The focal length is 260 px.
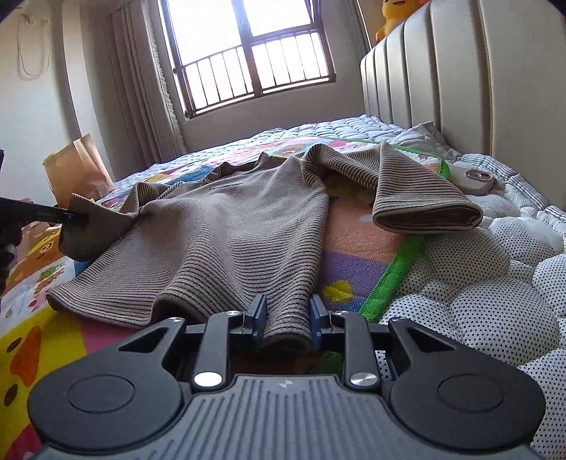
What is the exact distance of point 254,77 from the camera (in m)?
2.02

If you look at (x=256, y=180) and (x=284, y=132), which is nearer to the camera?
(x=256, y=180)

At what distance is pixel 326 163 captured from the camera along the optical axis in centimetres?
31.4

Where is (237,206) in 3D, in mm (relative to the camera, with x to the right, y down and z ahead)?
(-62, -43, 329)

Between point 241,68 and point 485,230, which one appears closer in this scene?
point 485,230

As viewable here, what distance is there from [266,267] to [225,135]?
231.1 centimetres

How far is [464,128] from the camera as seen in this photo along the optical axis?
0.35 metres

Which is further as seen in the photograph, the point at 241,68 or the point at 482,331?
the point at 241,68

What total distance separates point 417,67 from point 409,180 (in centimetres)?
47.4

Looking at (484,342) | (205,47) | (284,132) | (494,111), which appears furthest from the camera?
(205,47)

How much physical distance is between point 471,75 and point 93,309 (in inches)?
22.48

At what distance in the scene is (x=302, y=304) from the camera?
0.13 metres

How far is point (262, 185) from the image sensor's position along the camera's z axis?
1.250 ft

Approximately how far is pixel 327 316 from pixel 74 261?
1.456ft

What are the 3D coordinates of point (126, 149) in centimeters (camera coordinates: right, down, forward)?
(-158.2, -89.2, 214.9)

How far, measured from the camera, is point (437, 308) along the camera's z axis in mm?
137

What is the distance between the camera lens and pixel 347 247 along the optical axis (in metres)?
0.20

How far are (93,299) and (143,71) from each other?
2.59 metres

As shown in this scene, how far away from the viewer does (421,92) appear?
0.50 metres

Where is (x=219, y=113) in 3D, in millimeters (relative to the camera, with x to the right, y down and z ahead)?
(-604, -1135, 2132)

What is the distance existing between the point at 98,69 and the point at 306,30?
1.99 m

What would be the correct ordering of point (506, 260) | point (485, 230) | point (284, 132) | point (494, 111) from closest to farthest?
point (506, 260)
point (485, 230)
point (494, 111)
point (284, 132)

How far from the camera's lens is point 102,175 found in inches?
42.32
